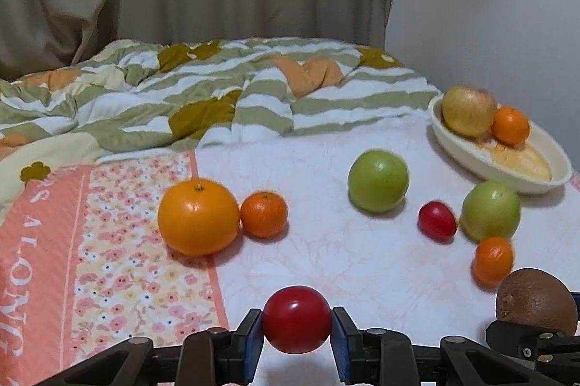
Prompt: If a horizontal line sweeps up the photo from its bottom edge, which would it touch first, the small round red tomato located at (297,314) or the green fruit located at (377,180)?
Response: the small round red tomato

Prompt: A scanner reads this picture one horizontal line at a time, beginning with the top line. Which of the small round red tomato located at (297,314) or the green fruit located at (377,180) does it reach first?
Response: the green fruit

